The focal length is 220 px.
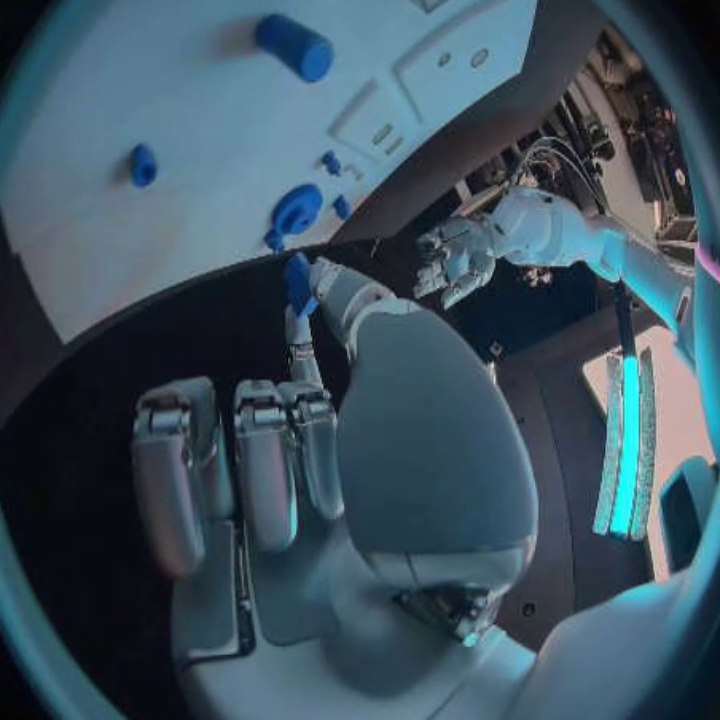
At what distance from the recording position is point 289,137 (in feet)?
0.400

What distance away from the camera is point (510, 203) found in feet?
0.798

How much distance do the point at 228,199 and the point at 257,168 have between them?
32 mm

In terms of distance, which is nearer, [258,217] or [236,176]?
[236,176]

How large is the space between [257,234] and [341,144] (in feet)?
0.394

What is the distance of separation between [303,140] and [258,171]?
41mm

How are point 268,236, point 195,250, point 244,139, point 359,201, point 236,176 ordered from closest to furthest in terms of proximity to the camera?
point 244,139, point 236,176, point 195,250, point 268,236, point 359,201

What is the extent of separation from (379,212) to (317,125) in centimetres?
31.3

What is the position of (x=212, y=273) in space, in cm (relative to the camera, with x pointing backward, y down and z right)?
(-20.2, -8.0, -16.7)

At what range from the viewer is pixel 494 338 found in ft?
7.894

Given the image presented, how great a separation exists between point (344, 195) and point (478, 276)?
218mm

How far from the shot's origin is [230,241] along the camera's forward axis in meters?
0.182

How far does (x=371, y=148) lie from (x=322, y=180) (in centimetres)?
6.0

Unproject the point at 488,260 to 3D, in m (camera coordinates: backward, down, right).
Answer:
(-0.288, -0.124, 0.201)

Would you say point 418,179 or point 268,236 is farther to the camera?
point 418,179

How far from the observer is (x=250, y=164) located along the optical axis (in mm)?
121

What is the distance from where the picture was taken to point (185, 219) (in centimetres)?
11.4

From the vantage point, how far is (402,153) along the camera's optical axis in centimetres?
23.2

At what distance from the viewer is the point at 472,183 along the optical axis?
1280 millimetres

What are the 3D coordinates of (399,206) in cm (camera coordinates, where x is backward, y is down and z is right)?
(-44.7, -28.6, 9.2)

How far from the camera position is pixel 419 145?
0.777ft

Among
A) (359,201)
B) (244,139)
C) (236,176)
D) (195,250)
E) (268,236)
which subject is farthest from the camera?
(359,201)

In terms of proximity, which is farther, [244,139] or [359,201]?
[359,201]
